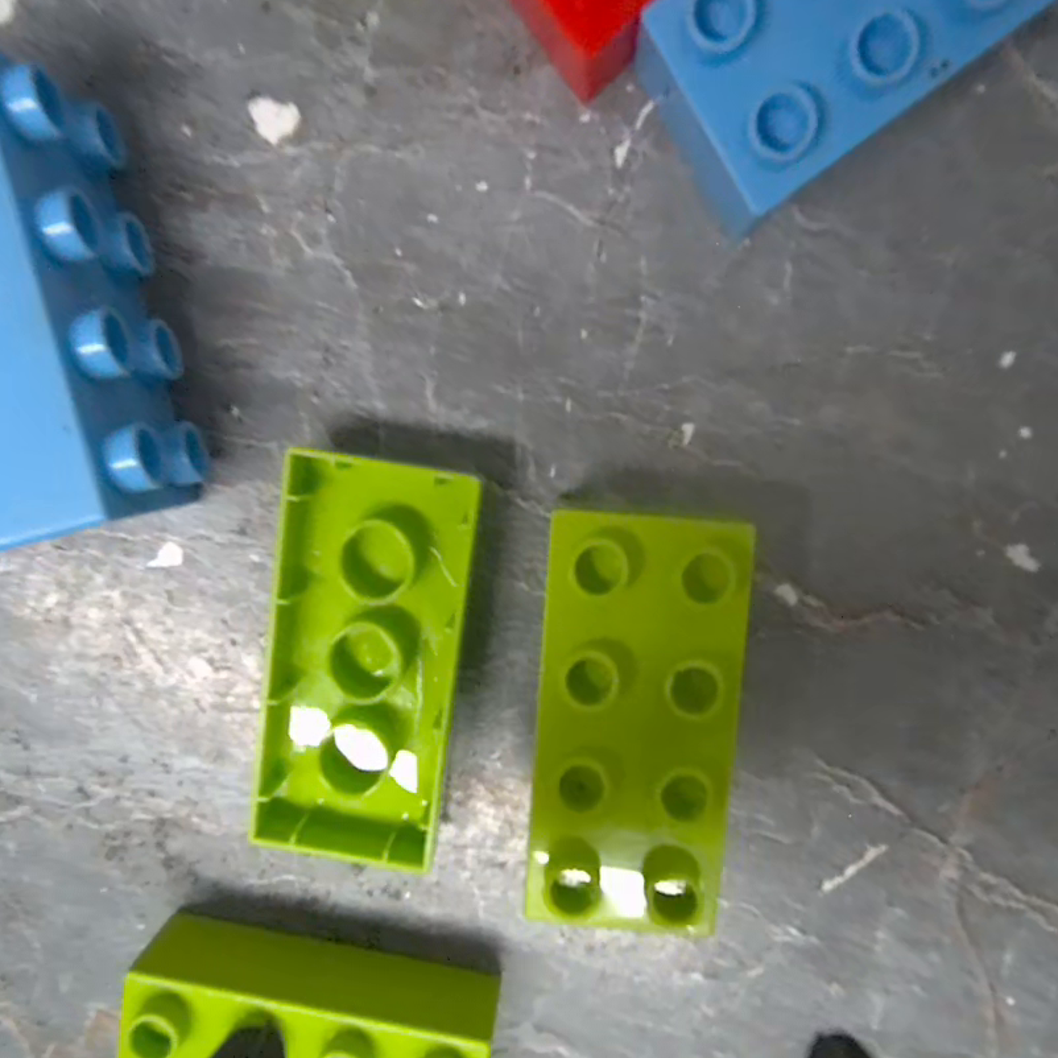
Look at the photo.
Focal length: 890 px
To reach the lime green lego at pixel column 649, row 579 starting at the green brick at pixel column 377, row 529, which would be the wrong way to move in the image, right or left?
Left

To widen the gap between the green brick at pixel column 377, row 529 and the lime green lego at pixel column 649, row 579 by moving only the green brick at pixel column 377, row 529, should it be shoved right or left in the image?
Left

